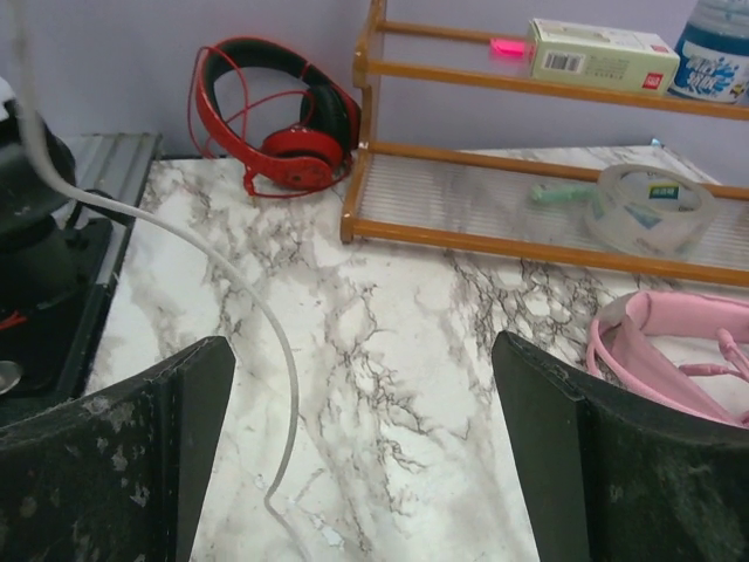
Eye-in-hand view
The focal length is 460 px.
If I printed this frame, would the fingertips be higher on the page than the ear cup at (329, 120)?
No.
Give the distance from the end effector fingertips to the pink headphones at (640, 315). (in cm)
Around 30.6 cm.
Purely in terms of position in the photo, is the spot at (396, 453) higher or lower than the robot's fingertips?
Lower.
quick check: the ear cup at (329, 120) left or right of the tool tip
Left.
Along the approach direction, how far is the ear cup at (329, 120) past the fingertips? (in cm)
Around 38.3 cm.
